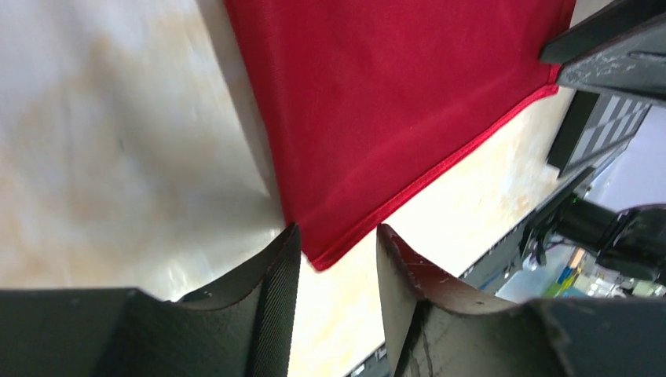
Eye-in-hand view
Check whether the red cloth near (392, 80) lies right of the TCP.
yes
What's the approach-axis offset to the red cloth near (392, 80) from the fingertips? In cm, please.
5.4 cm
